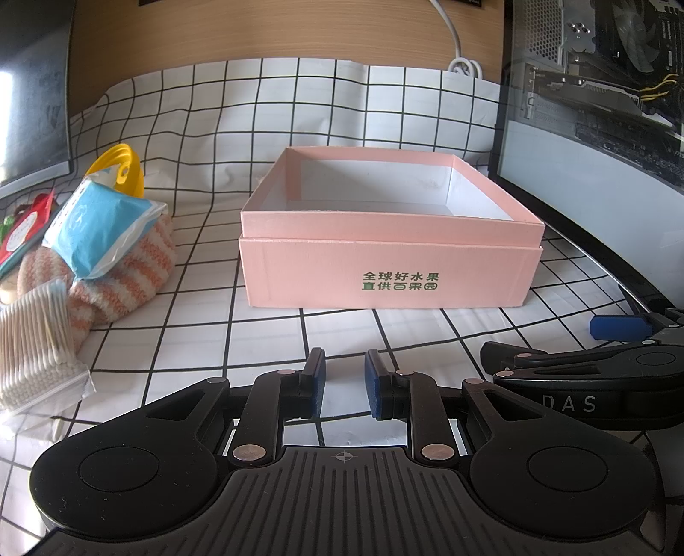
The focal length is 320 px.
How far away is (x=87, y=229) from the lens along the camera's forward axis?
15.1 cm

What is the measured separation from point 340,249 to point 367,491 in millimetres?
148

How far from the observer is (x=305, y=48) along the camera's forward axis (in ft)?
1.08

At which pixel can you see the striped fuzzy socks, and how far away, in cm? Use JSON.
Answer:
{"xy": [128, 278], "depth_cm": 18.6}

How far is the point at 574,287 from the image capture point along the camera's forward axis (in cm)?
24.1

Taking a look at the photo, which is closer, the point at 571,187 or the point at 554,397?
the point at 554,397

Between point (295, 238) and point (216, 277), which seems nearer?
point (295, 238)

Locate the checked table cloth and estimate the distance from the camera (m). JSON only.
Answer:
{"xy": [273, 337], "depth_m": 0.187}

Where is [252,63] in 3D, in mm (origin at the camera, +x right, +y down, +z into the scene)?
(-117, -286, 323)

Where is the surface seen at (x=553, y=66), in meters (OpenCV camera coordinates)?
(0.234, -0.247, 0.235)

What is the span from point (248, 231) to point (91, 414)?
14.4cm

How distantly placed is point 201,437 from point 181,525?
0.03 m

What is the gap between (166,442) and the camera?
58 millimetres

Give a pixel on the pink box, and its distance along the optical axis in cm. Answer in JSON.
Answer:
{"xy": [384, 273], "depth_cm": 19.6}

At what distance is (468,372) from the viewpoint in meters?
0.17

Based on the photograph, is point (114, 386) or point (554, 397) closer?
point (554, 397)

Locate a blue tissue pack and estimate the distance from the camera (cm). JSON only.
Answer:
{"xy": [98, 226], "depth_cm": 15.4}

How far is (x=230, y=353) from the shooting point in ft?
0.57

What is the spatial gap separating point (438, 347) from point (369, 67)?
363 mm

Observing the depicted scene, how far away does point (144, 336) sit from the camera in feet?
0.59

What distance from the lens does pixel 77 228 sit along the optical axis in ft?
0.49
